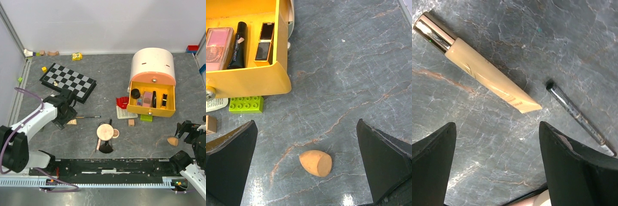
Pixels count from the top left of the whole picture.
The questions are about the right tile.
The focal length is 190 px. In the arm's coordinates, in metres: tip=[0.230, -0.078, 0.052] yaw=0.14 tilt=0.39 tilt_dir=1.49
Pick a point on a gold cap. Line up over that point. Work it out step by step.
Gold cap: pixel (434, 32)
Spot straight below the gripper: (492, 100)
Offset right in the picture ~ -0.043 m
Offset up in the picture ~ 0.069 m
Picture right, in the arm's axes = (cos(yaw), sin(yaw)) = (cos(0.14), sin(0.14)) = (0.990, 0.140)
Picture up, in the arm's axes = (-sin(yaw), cos(yaw)) = (-0.140, 0.990)
Move = offset right * picture right + offset up * picture up = -0.043 * (0.990, 0.140) + 0.069 * (-0.140, 0.990) = (-0.052, 0.062) m
Goal = tip + move = (0.230, -0.078) + (-0.052, 0.062) = (0.178, -0.016) m
Length of the move = sqrt((-0.052)**2 + 0.062**2) = 0.081 m
Already lined up (within 0.02 m)? 0.081 >= 0.02, so no
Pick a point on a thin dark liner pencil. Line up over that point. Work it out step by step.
Thin dark liner pencil: pixel (580, 118)
Spot straight below the gripper: (492, 100)
Offset right in the picture ~ 0.092 m
Offset up in the picture ~ -0.021 m
Picture right, in the arm's axes = (cos(yaw), sin(yaw)) = (cos(0.14), sin(0.14)) = (0.990, 0.140)
Picture up, in the arm's axes = (-sin(yaw), cos(yaw)) = (-0.140, 0.990)
Move = offset right * picture right + offset up * picture up = 0.092 * (0.990, 0.140) + (-0.021) * (-0.140, 0.990) = (0.094, -0.008) m
Goal = tip + move = (0.230, -0.078) + (0.094, -0.008) = (0.324, -0.086) m
Length of the move = sqrt(0.094**2 + (-0.008)**2) = 0.094 m
Already lined up (within 0.02 m)? 0.094 >= 0.02, so no
